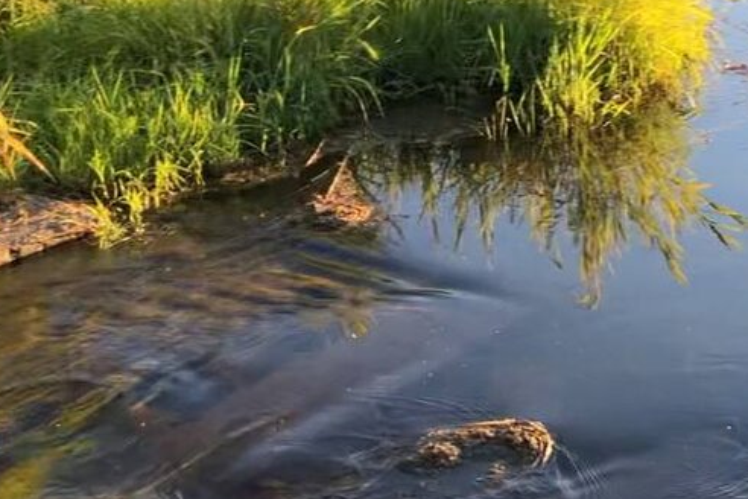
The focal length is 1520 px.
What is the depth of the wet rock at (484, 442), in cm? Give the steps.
Endpoints: (416, 446), (556, 444)
Actual span ≈ 34.8 cm
Span in the image = √((556 - 416)² + (446 - 444)²) = 140 px
Depth = focal length · actual span / span in the image = 1520 · 34.8 / 140 = 377.8 cm
